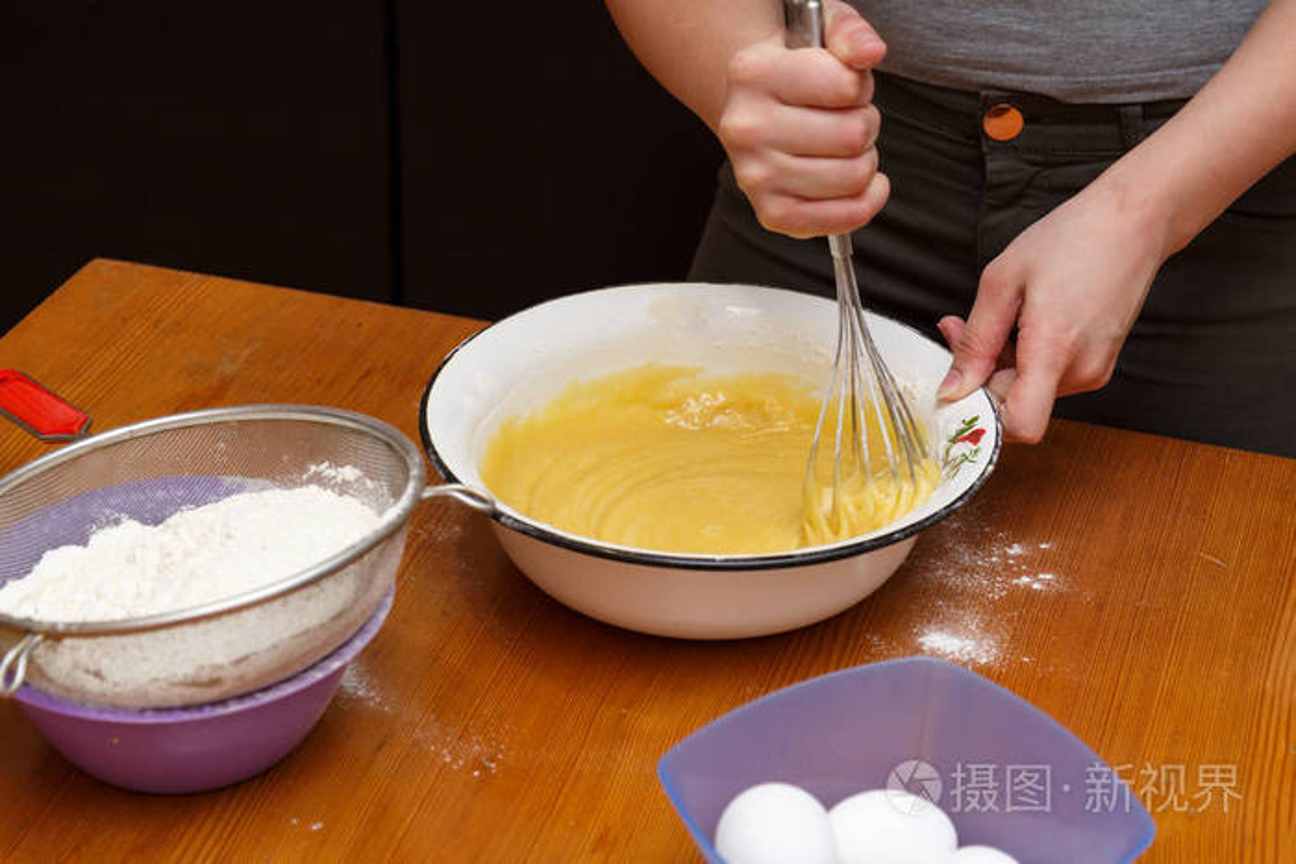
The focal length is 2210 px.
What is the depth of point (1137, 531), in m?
1.187
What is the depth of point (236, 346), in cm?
133.8
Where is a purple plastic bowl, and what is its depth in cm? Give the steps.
Location: (197, 729)
Endpoints: (60, 752), (382, 622)
Size in pixels = sqrt((382 - 60)**2 + (752 - 622)**2) = 347 px
True size ~ 15.3 cm
Depth = focal length * true size / size in pixels = 2210 * 15.3 / 347 = 97.4 cm
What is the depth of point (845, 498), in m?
1.155
